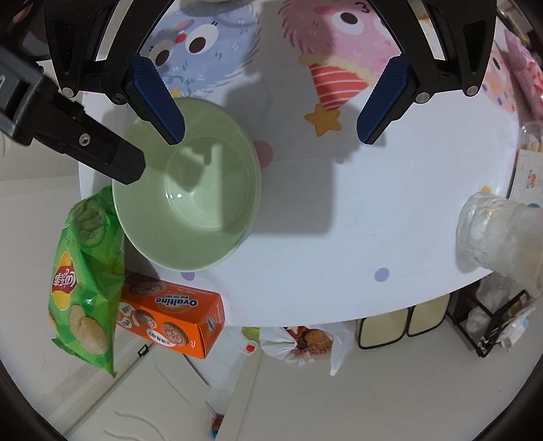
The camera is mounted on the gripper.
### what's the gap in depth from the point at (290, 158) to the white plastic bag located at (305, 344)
It's 57.1 centimetres deeper.

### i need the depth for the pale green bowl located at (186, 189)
That's 18.3 centimetres.

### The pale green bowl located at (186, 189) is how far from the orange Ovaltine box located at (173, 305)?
It comes to 10.9 centimetres.

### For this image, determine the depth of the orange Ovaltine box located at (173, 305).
About 16.0 centimetres.

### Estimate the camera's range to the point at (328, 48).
The depth is 15.2 centimetres.

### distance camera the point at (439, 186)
15.2 centimetres from the camera.

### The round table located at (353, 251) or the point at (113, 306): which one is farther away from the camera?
The round table located at (353, 251) sits farther back.

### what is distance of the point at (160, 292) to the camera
The camera is 17.8 centimetres from the point at (160, 292).

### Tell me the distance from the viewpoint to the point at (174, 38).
Around 17.0 centimetres.

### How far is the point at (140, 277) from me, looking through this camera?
The camera is 19.9 centimetres from the point at (140, 277).

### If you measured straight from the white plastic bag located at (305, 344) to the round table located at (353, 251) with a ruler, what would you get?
It comes to 81.0 centimetres.

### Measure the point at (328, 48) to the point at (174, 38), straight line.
I get 17.5 centimetres.

